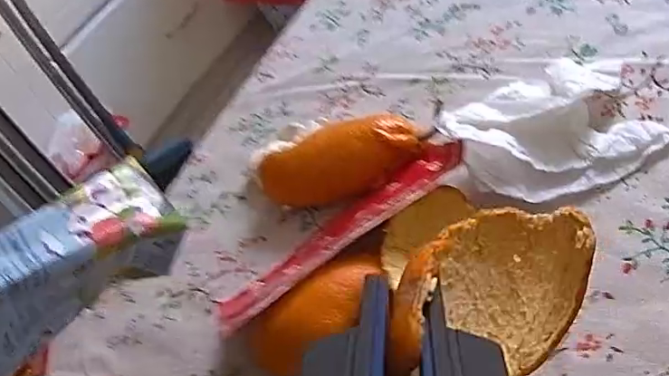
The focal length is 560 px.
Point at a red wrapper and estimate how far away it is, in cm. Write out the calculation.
Location: (415, 178)
Edges: (219, 326), (461, 144)
Size in the image = √((461 - 219)² + (326 - 144)²) = 303 px
Physical size ≈ 15.0 cm
Depth = focal length × physical size / size in the image = 560 × 15.0 / 303 = 27.7 cm
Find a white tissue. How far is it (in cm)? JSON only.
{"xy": [530, 145], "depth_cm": 27.1}
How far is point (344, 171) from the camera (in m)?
0.303
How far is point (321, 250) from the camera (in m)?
0.253
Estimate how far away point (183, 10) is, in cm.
135.2
